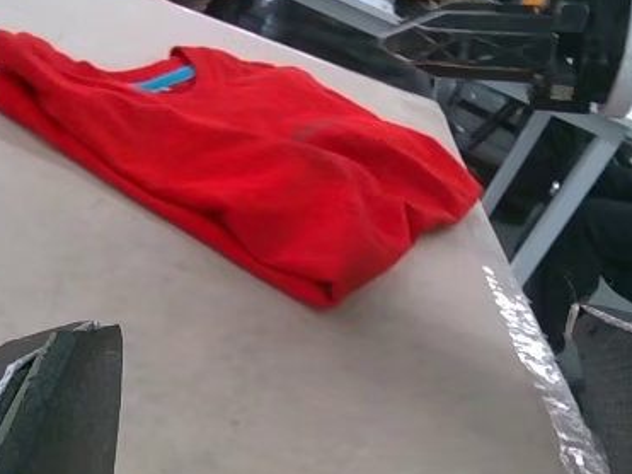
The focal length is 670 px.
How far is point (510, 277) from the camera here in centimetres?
35.9

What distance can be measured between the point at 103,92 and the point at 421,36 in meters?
0.150

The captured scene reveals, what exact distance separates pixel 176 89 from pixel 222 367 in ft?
0.794

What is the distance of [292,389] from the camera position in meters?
0.218

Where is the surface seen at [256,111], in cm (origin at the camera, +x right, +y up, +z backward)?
(-3.6, 7.5, -41.0)

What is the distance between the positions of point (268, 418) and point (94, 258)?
0.091 meters

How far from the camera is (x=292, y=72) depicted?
475mm

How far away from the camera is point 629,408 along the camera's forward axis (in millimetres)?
84

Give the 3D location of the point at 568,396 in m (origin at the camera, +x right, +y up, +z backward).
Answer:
(0.104, -0.066, -0.278)

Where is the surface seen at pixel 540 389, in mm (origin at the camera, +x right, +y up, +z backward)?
(91, -62, -274)

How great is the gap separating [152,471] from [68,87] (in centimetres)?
21.0

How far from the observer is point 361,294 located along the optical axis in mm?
286

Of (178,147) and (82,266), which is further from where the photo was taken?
(178,147)

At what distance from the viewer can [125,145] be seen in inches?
12.27

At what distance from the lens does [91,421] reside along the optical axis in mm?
78

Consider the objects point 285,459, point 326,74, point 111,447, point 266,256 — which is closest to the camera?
point 111,447

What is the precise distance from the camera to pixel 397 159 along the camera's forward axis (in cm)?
39.2

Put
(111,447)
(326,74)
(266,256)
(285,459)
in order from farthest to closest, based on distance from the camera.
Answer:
(326,74) > (266,256) > (285,459) > (111,447)

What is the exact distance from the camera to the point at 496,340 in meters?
0.296

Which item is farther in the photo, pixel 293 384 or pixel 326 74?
pixel 326 74

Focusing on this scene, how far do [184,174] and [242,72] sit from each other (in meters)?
0.178

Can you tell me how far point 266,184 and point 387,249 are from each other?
0.062 m

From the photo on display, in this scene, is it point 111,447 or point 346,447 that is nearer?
point 111,447
